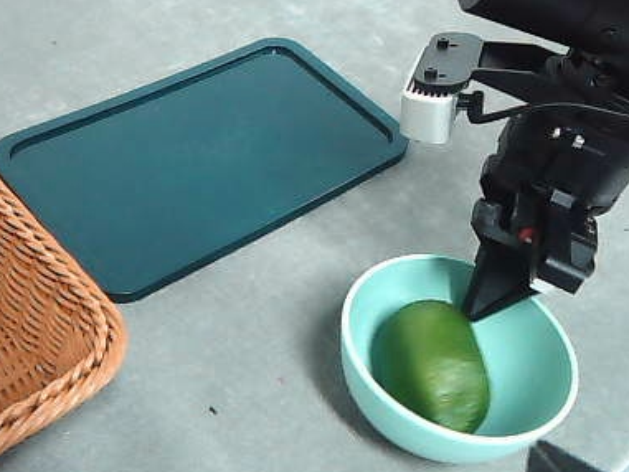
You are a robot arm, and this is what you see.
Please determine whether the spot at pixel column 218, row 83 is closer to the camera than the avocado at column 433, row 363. no
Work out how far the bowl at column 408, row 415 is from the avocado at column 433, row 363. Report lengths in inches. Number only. 1.8
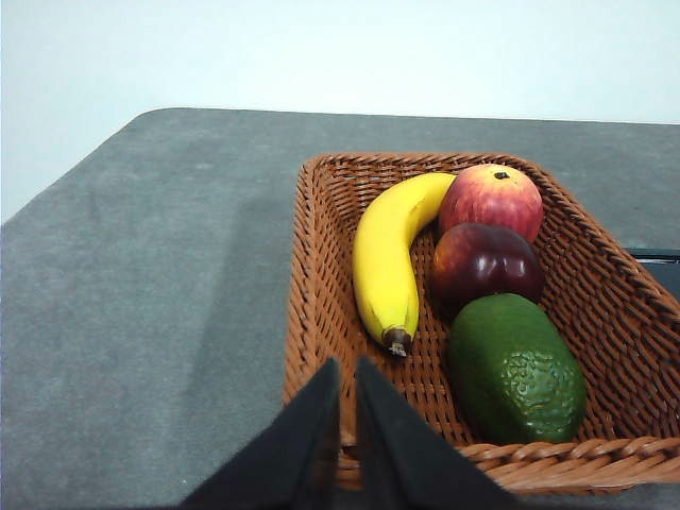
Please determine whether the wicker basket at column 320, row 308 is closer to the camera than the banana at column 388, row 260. yes
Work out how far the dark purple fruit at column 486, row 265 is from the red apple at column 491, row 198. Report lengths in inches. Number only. 2.6
